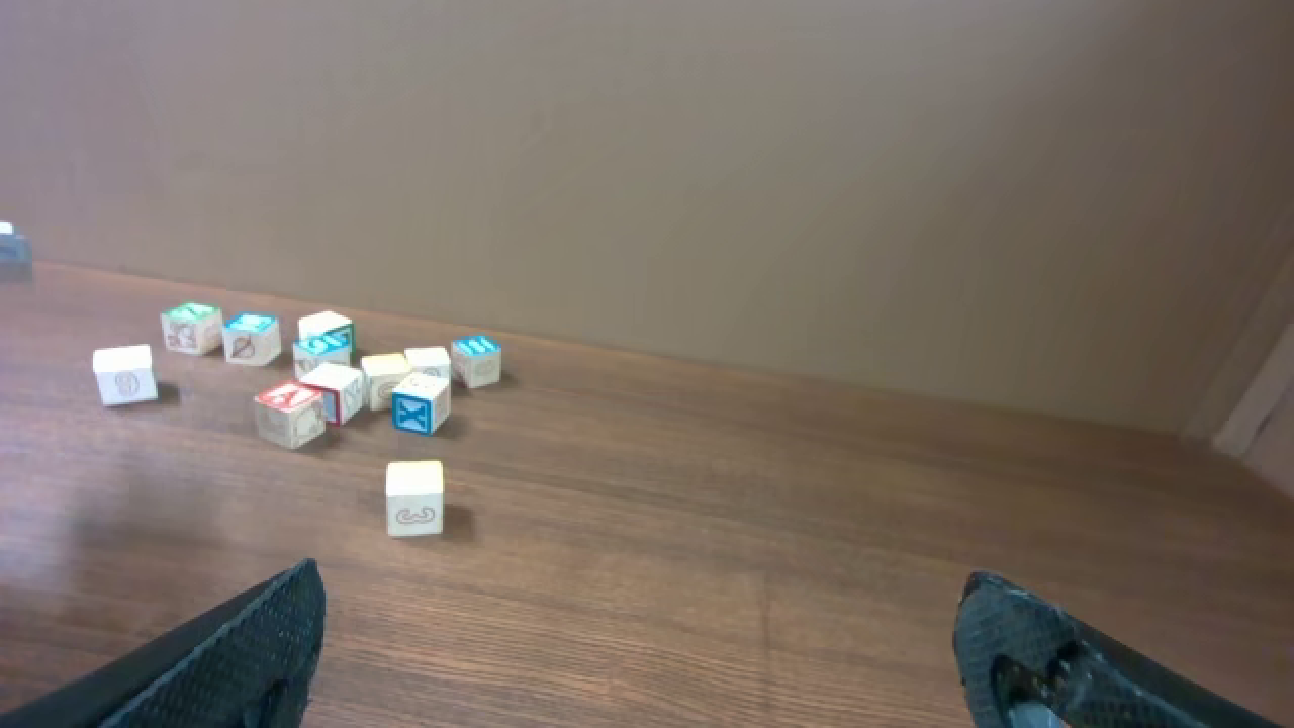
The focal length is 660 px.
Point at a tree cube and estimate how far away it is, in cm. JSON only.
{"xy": [290, 405], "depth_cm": 41.9}
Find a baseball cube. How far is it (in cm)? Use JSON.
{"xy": [334, 381], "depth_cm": 45.0}
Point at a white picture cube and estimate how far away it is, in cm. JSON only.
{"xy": [124, 365], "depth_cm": 43.5}
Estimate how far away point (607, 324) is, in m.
0.638
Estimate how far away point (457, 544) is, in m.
0.366
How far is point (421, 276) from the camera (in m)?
0.629
